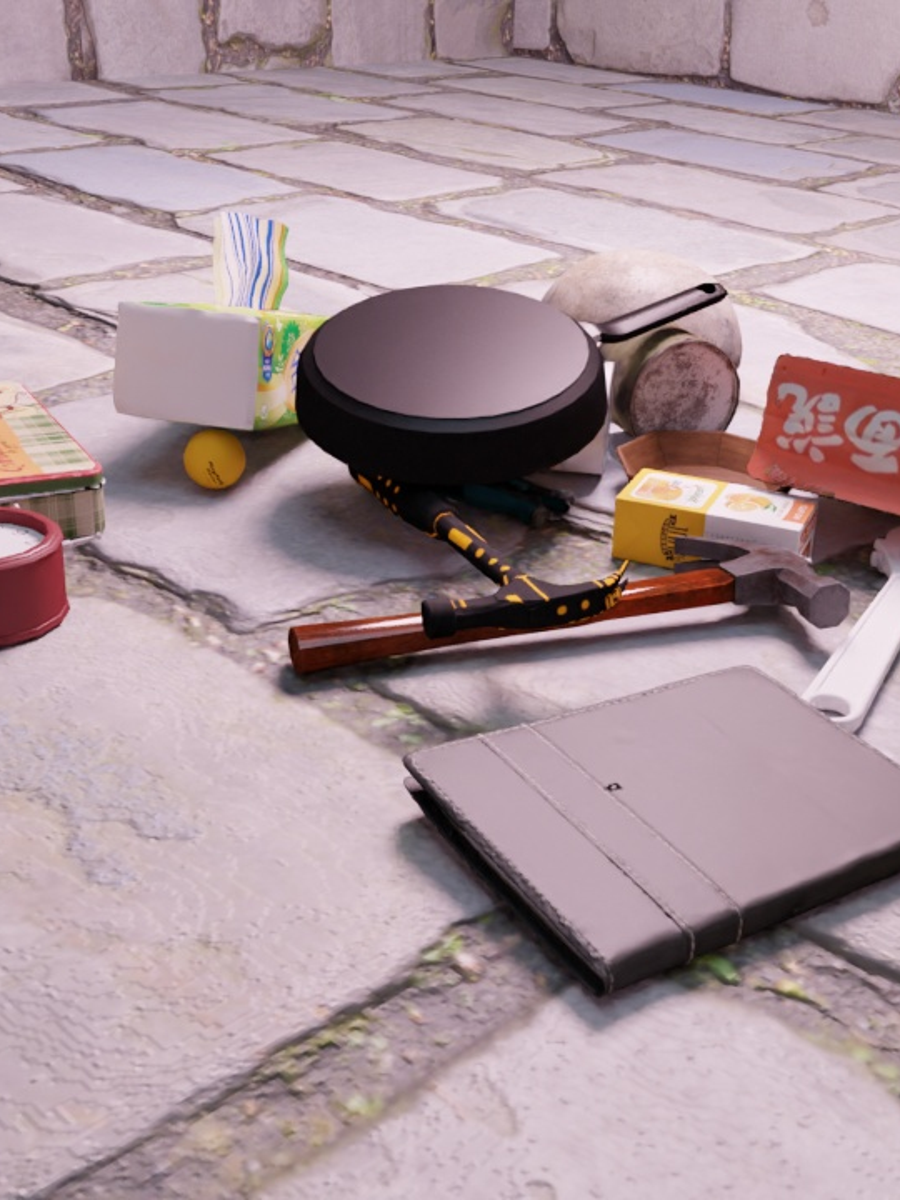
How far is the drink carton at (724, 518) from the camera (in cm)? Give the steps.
Edge pixels: (614, 510), (811, 542)
Actual span across the view ≈ 12.4 cm
Apparent span = √((811 − 614)² + (542 − 510)²) = 200 px
Focal length ≈ 1530 px
Depth = focal length × actual span ÷ apparent span = 1530 × 12.4 ÷ 200 = 94.9 cm
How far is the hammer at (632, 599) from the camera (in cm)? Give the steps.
Edge pixels: (289, 634), (842, 585)
Actual span across the view ≈ 30.7 cm
Apparent span = √((842 − 289)² + (634 − 585)²) = 555 px
Depth = focal length × actual span ÷ apparent span = 1530 × 30.7 ÷ 555 = 84.6 cm
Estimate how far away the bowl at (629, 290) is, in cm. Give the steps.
Edge pixels: (543, 300), (732, 300)
Actual span across the view ≈ 15.7 cm
Apparent span = 732 − 543 = 189 px
Depth = focal length × actual span ÷ apparent span = 1530 × 15.7 ÷ 189 = 127.1 cm
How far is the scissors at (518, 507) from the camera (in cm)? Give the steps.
Edge pixels: (465, 485), (605, 532)
Actual span across the view ≈ 9.9 cm
Apparent span = √((605 − 465)² + (532 − 485)²) = 148 px
Depth = focal length × actual span ÷ apparent span = 1530 × 9.9 ÷ 148 = 102.3 cm
